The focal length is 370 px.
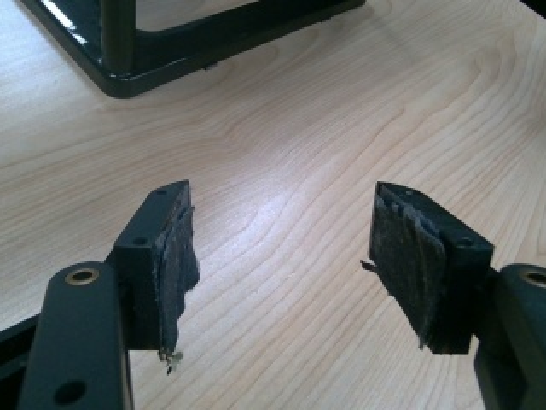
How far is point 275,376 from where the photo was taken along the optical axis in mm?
154

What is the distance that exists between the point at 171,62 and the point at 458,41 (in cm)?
29.1

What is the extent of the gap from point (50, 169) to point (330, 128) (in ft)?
0.540

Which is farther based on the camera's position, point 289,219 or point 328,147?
point 328,147

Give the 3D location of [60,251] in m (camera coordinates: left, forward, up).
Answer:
(0.090, 0.150, -0.020)

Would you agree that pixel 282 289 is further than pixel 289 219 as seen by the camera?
No

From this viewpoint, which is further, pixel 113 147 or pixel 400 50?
pixel 400 50

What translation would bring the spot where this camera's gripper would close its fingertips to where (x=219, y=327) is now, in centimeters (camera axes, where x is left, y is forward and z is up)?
(2.5, 4.5, -5.0)

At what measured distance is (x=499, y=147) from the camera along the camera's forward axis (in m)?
0.296

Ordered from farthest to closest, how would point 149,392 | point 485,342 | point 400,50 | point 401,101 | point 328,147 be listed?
1. point 400,50
2. point 401,101
3. point 328,147
4. point 149,392
5. point 485,342

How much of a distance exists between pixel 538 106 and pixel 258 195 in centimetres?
30.1

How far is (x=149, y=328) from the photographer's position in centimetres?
7.3

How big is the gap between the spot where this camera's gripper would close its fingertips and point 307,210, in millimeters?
94

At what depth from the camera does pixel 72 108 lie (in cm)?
18.7

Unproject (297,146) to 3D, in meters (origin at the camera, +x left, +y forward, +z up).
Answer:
(-0.015, 0.227, 0.036)

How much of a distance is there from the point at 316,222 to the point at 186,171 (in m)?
0.074

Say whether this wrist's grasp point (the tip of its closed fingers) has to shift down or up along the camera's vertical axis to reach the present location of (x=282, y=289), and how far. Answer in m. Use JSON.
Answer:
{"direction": "down", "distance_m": 0.038}

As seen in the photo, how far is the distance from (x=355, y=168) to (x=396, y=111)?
7.4cm

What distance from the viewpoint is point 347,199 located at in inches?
8.57

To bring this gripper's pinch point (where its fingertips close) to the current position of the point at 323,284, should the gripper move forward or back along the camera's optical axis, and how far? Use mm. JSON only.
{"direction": "forward", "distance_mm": 72}

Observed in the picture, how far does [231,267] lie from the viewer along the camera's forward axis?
17.2 cm

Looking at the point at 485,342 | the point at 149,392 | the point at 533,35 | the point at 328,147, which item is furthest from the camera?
the point at 533,35

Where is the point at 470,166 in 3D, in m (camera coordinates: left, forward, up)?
(-0.139, 0.271, 0.027)

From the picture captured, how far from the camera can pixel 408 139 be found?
26.5 centimetres

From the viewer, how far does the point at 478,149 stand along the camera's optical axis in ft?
0.938

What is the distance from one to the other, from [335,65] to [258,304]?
0.196 metres

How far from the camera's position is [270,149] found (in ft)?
0.715
